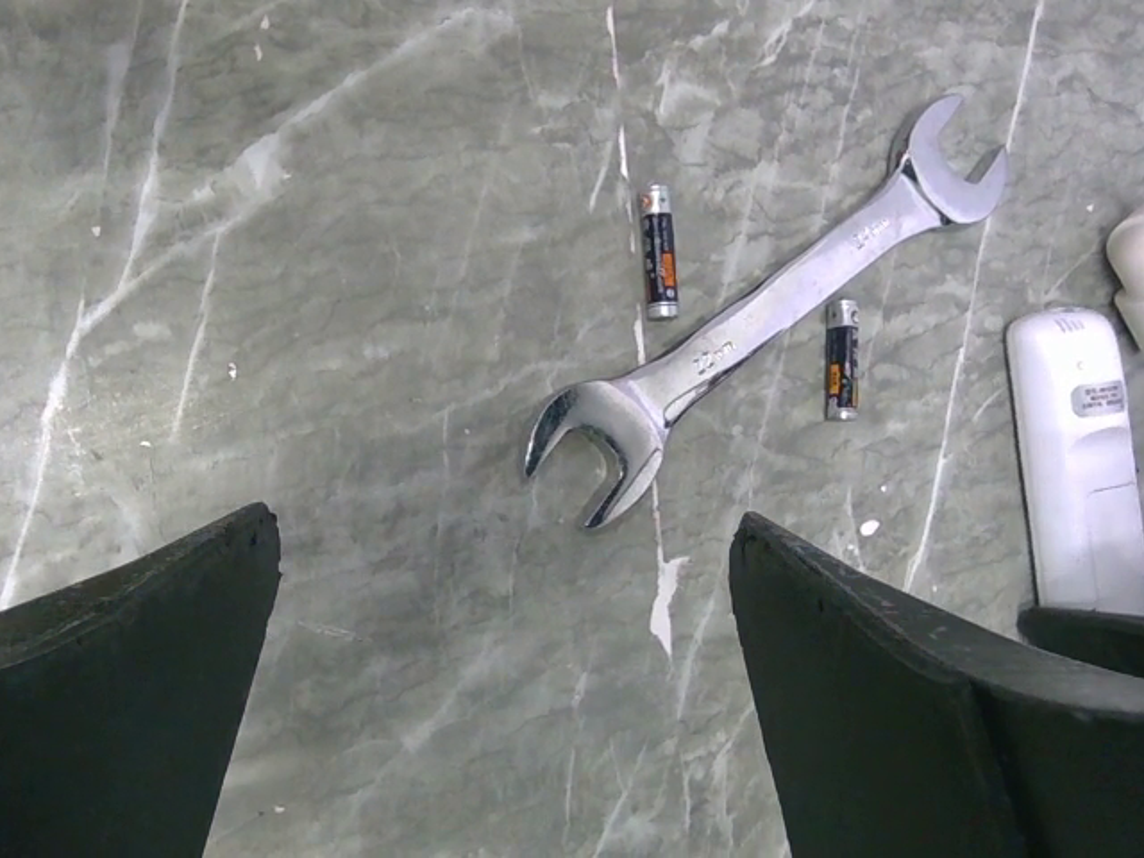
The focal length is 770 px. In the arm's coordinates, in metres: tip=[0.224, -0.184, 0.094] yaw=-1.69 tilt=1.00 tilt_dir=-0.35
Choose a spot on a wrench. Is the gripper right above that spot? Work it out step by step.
Wrench: pixel (622, 410)
Going straight down, the gripper lands at: (416, 511)
Error right in the image ~ 0.061 m
Error up in the image ~ 0.031 m
Image right, in the arm's axes = (cos(yaw), sin(yaw)) = (cos(-1.69), sin(-1.69)) = (-0.119, -0.993)
Image up, in the arm's axes = (-sin(yaw), cos(yaw)) = (0.993, -0.119)
Move = error right * image right + error up * image up = 0.061 * (-0.119, -0.993) + 0.031 * (0.993, -0.119) = (0.024, -0.064) m
Goal = tip + move = (0.224, -0.184) + (0.024, -0.064) = (0.248, -0.248) m
Length of the move = sqrt(0.024**2 + (-0.064)**2) = 0.068 m
Lined up (within 0.02 m)? 0.068 >= 0.02, so no
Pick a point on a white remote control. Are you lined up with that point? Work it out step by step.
White remote control: pixel (1064, 353)
Going straight down, the gripper lands at: (416, 511)
Error right in the image ~ 0.239 m
Error up in the image ~ 0.061 m
Image right, in the arm's axes = (cos(yaw), sin(yaw)) = (cos(-1.69), sin(-1.69)) = (-0.119, -0.993)
Image up, in the arm's axes = (-sin(yaw), cos(yaw)) = (0.993, -0.119)
Move = error right * image right + error up * image up = 0.239 * (-0.119, -0.993) + 0.061 * (0.993, -0.119) = (0.032, -0.245) m
Goal = tip + move = (0.224, -0.184) + (0.032, -0.245) = (0.256, -0.429) m
Length of the move = sqrt(0.032**2 + (-0.245)**2) = 0.247 m
Lined up (within 0.02 m)? 0.247 >= 0.02, so no
